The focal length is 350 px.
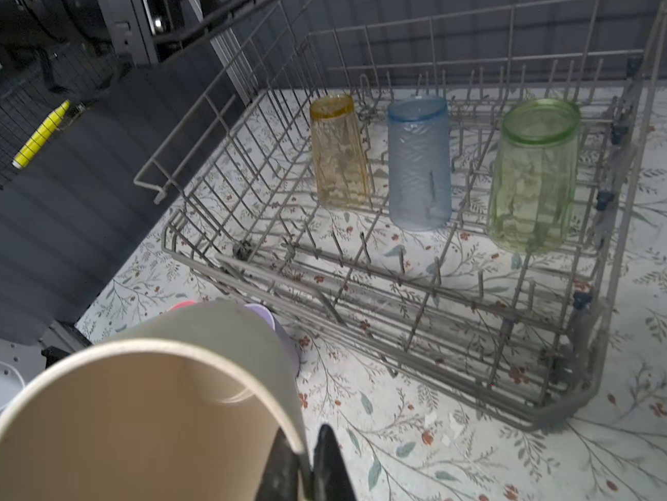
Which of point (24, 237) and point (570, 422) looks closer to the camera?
point (570, 422)

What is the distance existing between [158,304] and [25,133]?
0.35 meters

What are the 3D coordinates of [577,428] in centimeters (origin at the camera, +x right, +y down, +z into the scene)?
(23.0, 15.8, 34.6)

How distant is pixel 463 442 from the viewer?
1.201 feet

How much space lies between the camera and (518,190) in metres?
0.35

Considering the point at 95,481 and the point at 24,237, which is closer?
the point at 95,481

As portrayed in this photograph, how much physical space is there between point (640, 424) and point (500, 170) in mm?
249

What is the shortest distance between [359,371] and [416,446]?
0.10m

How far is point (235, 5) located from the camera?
0.18 metres

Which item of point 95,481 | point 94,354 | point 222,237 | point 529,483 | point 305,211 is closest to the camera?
point 94,354

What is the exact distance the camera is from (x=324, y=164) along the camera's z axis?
488 mm

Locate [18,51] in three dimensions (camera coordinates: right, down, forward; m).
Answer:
(-0.209, -0.123, 0.212)

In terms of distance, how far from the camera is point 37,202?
24.64 inches

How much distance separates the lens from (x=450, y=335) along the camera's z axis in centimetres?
42.8

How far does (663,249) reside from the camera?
1.340 ft

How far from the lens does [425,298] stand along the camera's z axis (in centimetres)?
43.6

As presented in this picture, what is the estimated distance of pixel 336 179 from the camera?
1.636ft

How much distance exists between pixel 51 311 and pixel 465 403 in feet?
2.62

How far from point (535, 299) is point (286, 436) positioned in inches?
16.37

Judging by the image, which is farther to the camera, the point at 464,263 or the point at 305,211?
the point at 305,211

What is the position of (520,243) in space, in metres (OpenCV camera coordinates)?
(0.201, -0.007, 0.391)

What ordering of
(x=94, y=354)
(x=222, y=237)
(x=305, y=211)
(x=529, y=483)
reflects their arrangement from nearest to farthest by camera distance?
(x=94, y=354) < (x=529, y=483) < (x=305, y=211) < (x=222, y=237)

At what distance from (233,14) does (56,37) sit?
0.12 metres
